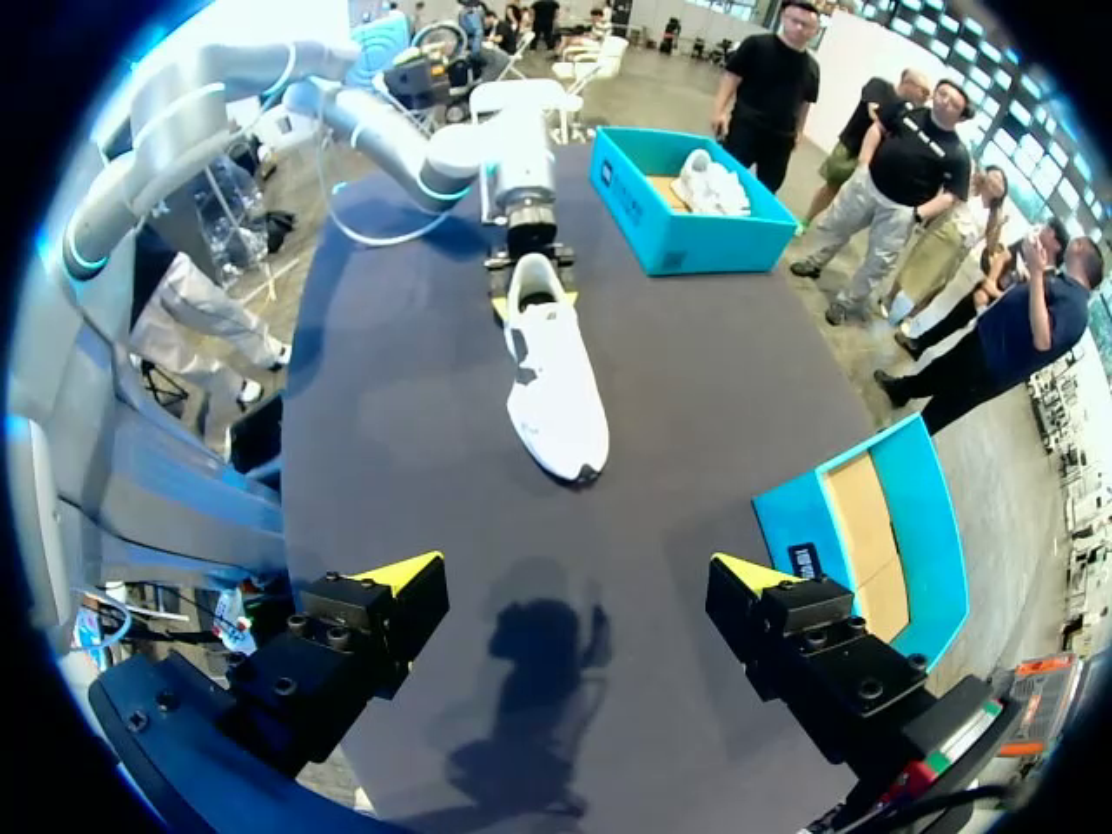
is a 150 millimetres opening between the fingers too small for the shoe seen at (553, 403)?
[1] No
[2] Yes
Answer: 1
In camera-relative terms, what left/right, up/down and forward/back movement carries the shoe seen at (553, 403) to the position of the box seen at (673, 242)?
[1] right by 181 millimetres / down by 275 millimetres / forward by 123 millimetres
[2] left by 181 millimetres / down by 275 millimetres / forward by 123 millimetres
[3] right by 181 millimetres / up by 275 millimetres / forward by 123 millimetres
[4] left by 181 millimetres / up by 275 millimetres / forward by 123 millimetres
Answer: 3
